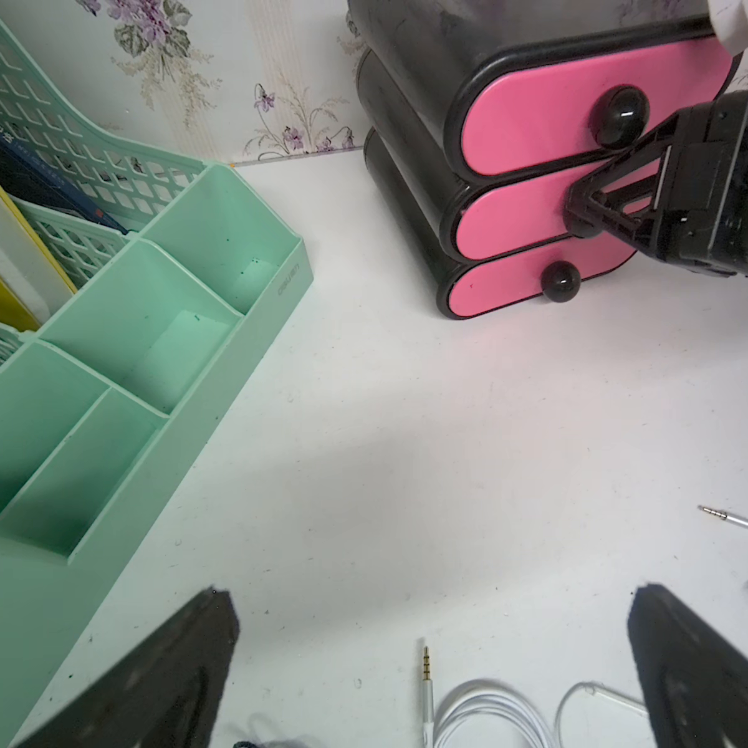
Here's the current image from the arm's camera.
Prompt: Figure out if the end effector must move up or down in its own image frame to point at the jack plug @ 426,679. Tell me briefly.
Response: Direction: down.

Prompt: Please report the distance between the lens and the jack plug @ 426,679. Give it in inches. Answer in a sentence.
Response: I'd say 8.8 inches.

